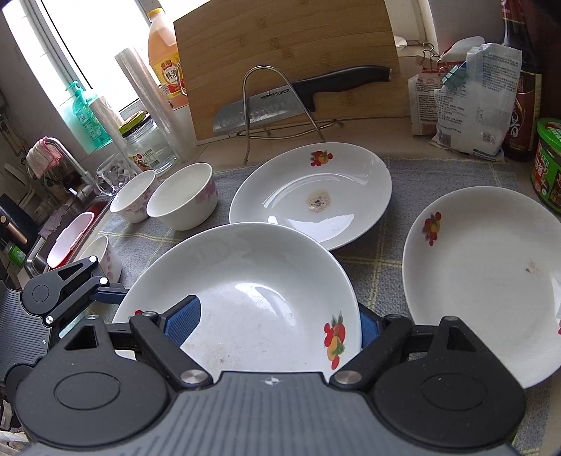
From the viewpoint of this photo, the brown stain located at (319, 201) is 29.2 centimeters away.
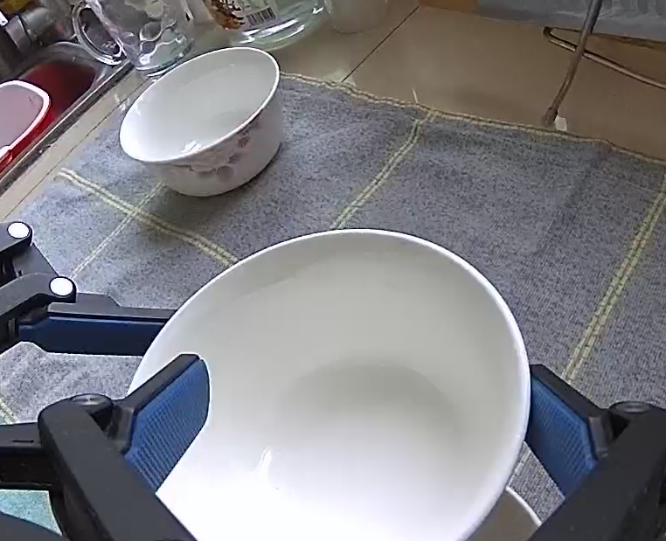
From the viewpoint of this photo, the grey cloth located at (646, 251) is 28.6 centimeters away.
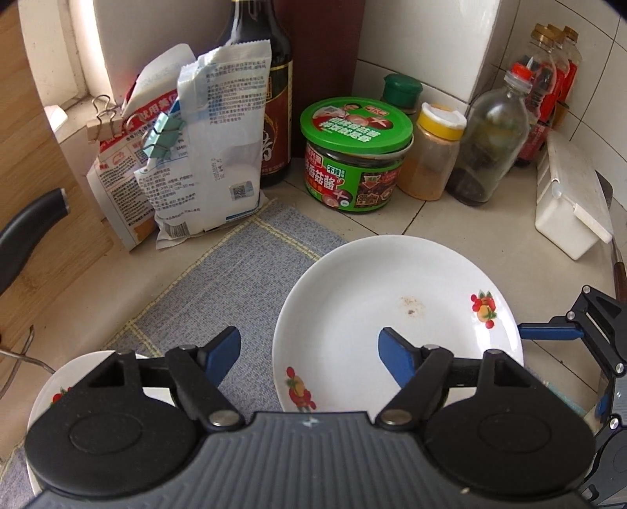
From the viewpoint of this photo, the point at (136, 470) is 3.7 centimeters away.
